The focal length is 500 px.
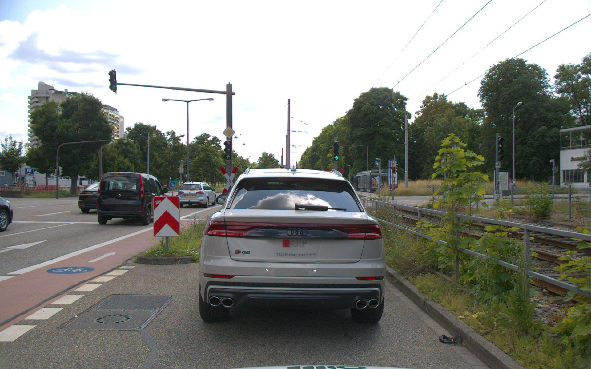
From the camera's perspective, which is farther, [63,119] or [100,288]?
[63,119]

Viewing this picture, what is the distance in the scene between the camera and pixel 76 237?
1358cm

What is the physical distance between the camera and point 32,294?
6.60 metres

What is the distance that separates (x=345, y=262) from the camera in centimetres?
466

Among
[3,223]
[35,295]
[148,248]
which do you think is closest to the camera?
[35,295]

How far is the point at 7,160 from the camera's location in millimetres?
60598

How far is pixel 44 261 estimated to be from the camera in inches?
373

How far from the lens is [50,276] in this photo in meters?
7.89

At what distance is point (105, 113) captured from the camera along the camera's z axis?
198 ft

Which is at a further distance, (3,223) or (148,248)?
(3,223)

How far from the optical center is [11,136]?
203ft

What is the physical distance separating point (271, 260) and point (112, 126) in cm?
6283

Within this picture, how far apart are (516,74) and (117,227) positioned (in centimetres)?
6604

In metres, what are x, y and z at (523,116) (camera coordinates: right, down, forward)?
(30.03, -8.35, 66.80)

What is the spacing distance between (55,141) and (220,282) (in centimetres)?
5951

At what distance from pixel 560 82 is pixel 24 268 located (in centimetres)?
7502

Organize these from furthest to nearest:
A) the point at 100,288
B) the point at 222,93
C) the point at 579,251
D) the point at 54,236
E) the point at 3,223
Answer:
1. the point at 222,93
2. the point at 3,223
3. the point at 54,236
4. the point at 100,288
5. the point at 579,251

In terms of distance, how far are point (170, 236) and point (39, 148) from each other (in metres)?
54.5

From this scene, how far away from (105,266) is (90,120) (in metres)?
55.3

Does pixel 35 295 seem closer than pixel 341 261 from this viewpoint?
No

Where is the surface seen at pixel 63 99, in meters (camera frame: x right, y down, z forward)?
(-29.27, -9.65, 61.53)

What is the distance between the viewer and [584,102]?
70998mm

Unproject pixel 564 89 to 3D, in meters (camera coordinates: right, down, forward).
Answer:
(37.50, -12.48, 70.47)
